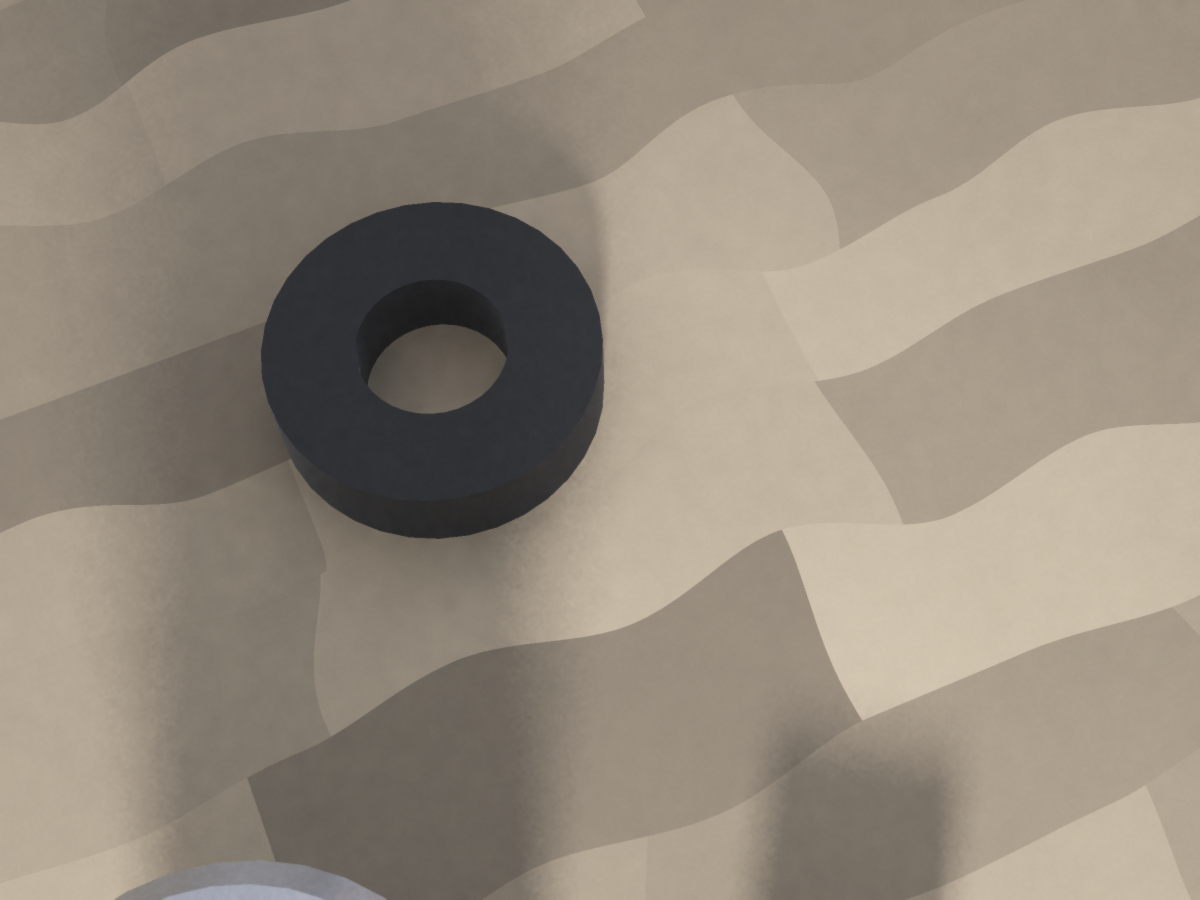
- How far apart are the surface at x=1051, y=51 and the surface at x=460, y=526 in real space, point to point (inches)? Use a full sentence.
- The Euclidean distance from the surface at x=1051, y=51 to the surface at x=460, y=526 measures 7.3 inches.
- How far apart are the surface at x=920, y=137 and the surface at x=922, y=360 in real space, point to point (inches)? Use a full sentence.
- The Euclidean distance from the surface at x=920, y=137 to the surface at x=922, y=360 measures 2.3 inches.
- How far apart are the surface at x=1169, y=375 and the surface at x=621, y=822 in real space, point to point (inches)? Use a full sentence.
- The Euclidean distance from the surface at x=1169, y=375 to the surface at x=621, y=822 measures 6.1 inches.
